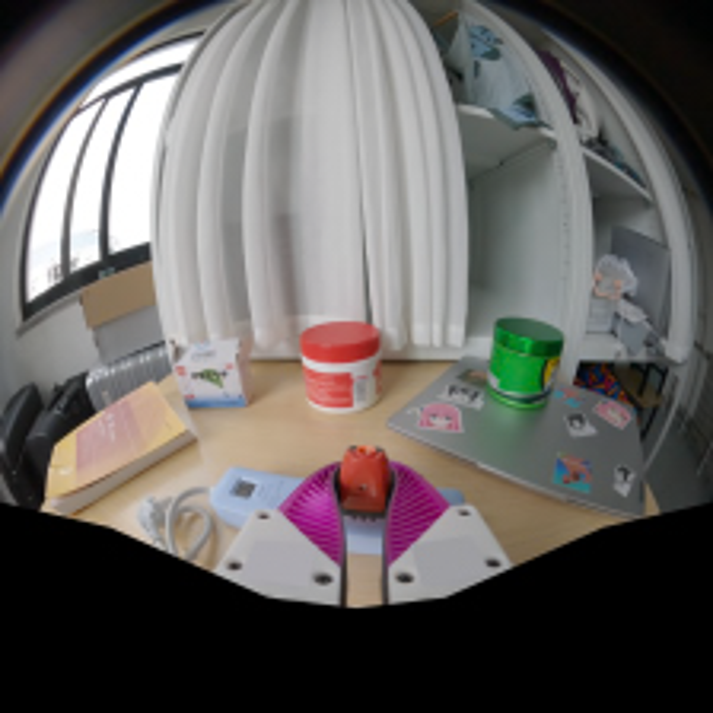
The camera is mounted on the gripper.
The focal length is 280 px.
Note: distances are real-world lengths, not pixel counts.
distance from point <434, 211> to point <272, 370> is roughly 34.0 cm
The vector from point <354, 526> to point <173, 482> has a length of 19.4 cm.
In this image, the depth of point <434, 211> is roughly 31.0 cm.
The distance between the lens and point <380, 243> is 32.1 cm.
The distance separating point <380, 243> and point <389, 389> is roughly 19.1 cm.
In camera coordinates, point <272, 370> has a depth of 44.0 cm.
